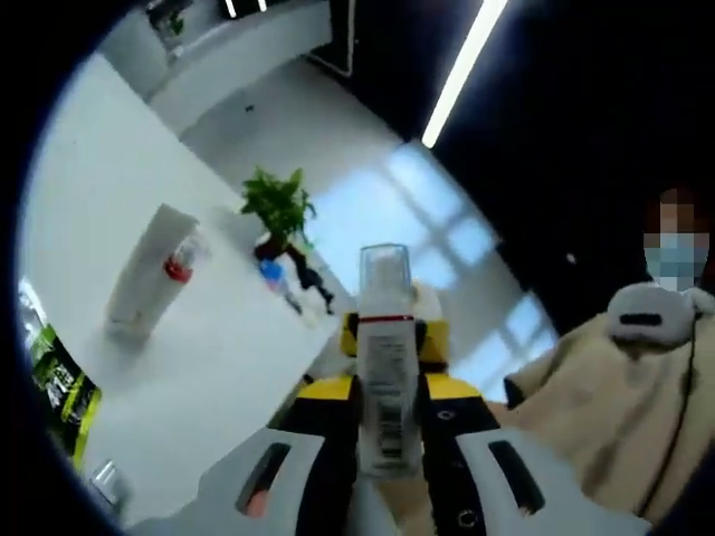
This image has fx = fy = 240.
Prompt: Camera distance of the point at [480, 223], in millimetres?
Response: Looks like 2512 mm.

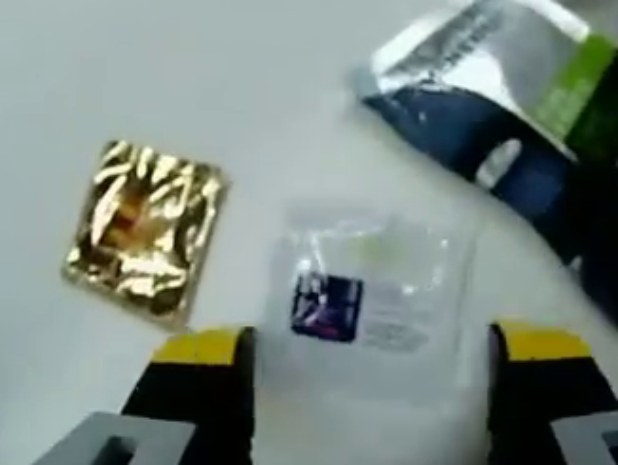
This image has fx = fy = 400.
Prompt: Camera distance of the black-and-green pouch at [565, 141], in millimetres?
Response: Looks like 130 mm.

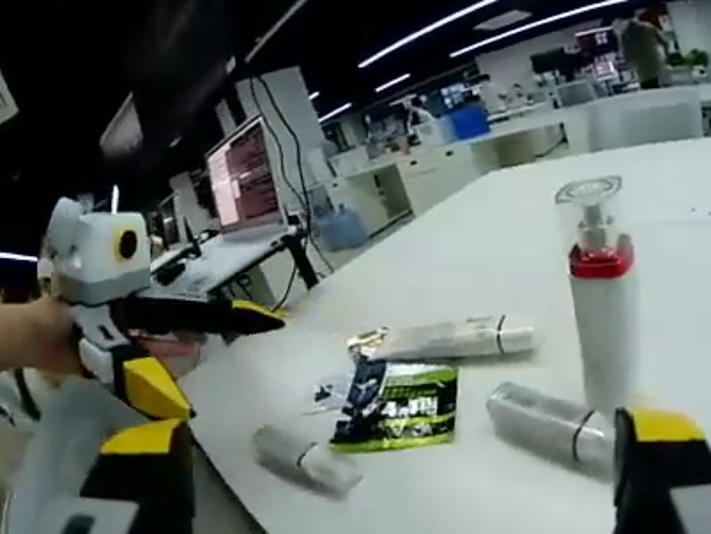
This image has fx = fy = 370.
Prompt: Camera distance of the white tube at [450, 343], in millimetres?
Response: Looks like 353 mm.

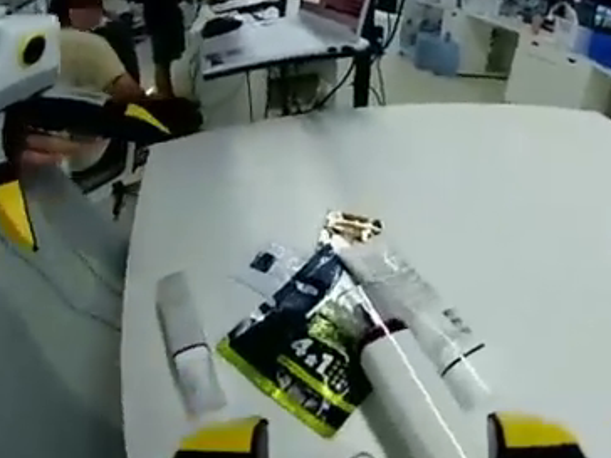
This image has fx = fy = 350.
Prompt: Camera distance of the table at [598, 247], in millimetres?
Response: Looks like 326 mm.

